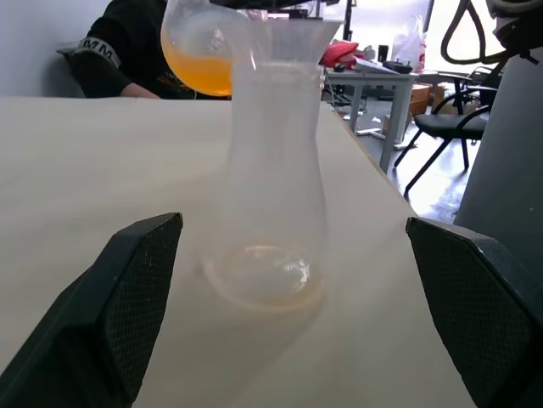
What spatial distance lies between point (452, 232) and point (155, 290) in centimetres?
7.1

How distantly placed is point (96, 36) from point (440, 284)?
1.030 m

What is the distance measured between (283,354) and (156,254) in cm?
10.3

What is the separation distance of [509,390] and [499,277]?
0.020 metres

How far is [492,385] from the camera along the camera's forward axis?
0.209 feet

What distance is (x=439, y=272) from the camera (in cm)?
8.3

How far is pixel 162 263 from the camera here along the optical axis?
0.085 m

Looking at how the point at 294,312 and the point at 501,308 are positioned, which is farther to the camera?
the point at 294,312

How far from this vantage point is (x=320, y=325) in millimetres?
176

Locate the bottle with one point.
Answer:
(269,182)

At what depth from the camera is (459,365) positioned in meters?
0.075

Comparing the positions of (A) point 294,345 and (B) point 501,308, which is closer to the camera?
(B) point 501,308

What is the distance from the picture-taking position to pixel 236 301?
7.44 inches

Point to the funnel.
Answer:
[285,38]

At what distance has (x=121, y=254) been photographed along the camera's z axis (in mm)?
68

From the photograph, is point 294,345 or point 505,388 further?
point 294,345

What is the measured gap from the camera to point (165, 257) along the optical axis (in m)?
0.087

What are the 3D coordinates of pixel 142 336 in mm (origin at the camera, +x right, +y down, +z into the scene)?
(-26, 28, 71)

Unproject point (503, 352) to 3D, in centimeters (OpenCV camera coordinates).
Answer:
(4.4, 2.7, 6.1)
